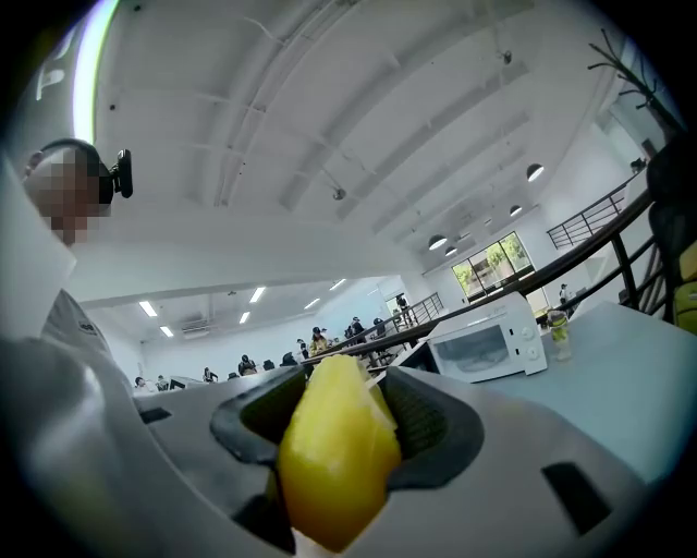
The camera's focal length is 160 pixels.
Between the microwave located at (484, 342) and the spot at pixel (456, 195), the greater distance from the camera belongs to the spot at pixel (456, 195).
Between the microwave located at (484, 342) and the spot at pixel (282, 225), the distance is 3.0 m.
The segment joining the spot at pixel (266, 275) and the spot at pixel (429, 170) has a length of 4.2 m.
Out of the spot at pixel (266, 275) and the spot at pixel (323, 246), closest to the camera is the spot at pixel (266, 275).
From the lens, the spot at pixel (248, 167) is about 1.8 m away.
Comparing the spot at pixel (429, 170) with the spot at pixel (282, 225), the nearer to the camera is the spot at pixel (282, 225).
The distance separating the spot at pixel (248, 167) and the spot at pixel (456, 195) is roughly 5.6 m.
